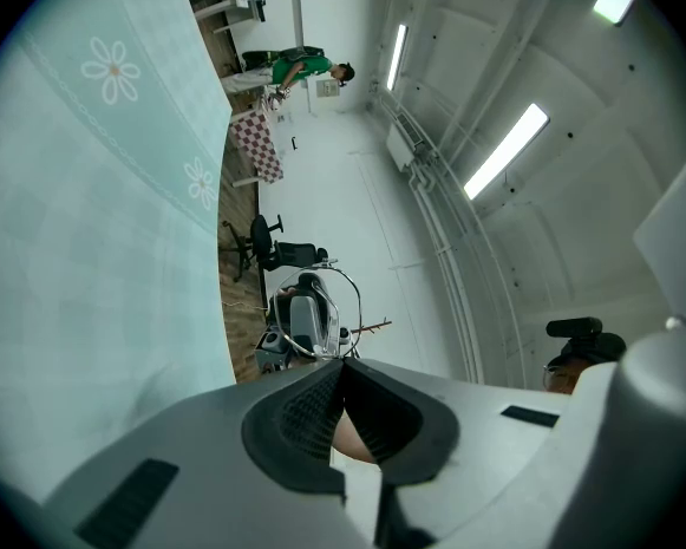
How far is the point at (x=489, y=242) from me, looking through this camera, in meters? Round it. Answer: 1.76 m
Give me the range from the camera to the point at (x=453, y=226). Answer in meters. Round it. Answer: 2.65 m
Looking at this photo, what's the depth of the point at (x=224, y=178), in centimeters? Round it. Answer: 187 cm
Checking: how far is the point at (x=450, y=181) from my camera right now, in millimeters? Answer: 2566 mm
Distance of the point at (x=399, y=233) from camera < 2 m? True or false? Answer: false
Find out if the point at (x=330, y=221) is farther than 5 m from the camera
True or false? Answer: false
